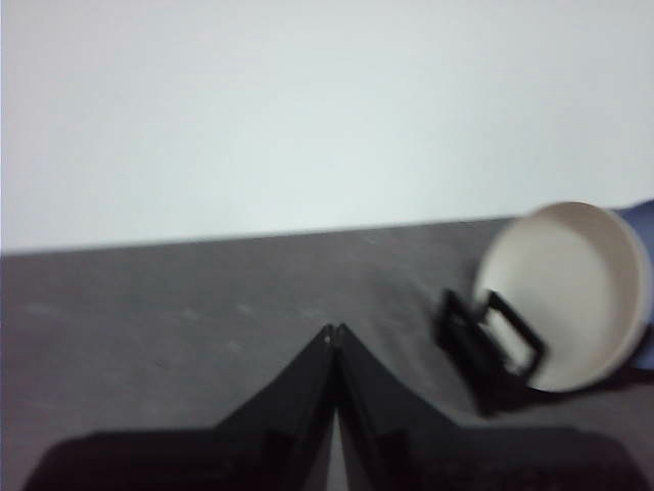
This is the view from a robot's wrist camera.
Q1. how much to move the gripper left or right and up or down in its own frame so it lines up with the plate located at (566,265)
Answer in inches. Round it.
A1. 10 inches right, 5 inches down.

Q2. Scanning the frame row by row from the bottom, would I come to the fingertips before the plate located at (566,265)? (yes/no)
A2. Yes.

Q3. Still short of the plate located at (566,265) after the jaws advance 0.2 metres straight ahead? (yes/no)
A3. Yes

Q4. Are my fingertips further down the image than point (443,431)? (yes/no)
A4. No.

